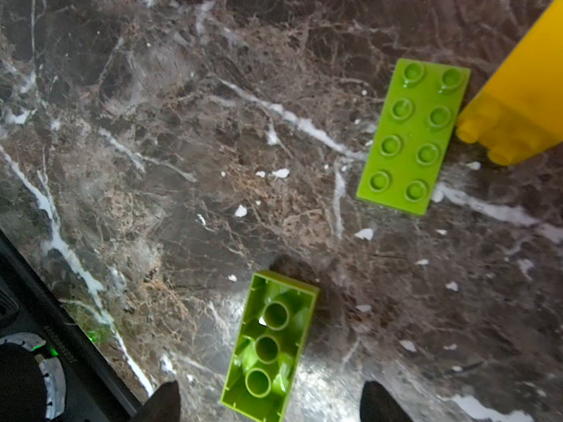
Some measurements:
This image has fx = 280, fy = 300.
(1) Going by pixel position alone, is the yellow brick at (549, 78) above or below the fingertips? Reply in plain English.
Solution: In the photo, the yellow brick at (549, 78) is above the fingertips.
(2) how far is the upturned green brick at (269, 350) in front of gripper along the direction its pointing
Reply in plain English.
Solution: Measured along the approach axis, the fingertips are short of the upturned green brick at (269, 350) by 4 cm.
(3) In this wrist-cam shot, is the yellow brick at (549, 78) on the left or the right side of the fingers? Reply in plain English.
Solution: Relative to my fingers, the yellow brick at (549, 78) is on my right.
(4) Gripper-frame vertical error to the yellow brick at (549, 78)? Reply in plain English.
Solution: In gripper coordinates, the vertical correction needed to align with the yellow brick at (549, 78) is 9 cm up.
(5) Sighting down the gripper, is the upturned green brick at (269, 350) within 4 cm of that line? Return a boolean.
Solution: true
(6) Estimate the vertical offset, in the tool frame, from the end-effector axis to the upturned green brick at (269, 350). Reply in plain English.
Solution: The gripper's vertical error to the upturned green brick at (269, 350), expressed in its own frame, is 2 cm down.
